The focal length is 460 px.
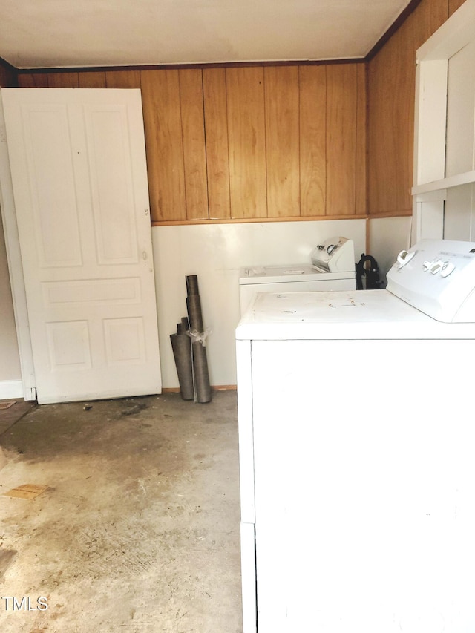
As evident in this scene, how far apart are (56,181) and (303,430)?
102 inches

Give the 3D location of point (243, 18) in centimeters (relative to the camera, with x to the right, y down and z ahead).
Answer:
(3, -157, 240)

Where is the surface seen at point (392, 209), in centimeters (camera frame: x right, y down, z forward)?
(91, -62, 267)

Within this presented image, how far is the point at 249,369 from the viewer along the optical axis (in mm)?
1096

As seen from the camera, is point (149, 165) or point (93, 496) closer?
point (93, 496)

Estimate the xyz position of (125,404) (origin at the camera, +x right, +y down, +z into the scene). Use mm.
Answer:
(-780, 608, 3172)

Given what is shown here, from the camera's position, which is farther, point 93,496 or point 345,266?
point 345,266

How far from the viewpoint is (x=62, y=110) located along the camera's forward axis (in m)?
2.93

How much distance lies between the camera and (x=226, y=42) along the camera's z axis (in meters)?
2.71

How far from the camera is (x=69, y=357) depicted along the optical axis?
3.18 m

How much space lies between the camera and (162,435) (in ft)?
8.69

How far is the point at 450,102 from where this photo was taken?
6.41ft

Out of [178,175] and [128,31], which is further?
[178,175]

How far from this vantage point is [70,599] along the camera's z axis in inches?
58.1

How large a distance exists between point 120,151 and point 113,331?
121 centimetres

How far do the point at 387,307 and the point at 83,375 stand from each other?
8.13ft

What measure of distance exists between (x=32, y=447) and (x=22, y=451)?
0.06m

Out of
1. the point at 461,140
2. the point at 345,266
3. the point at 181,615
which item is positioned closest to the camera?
the point at 181,615

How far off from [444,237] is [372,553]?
1473mm

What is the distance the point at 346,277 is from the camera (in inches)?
97.6

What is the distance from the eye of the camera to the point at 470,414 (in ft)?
3.52

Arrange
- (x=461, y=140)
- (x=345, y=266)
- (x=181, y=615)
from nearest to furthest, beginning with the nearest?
(x=181, y=615) < (x=461, y=140) < (x=345, y=266)

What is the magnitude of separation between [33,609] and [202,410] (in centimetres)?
167
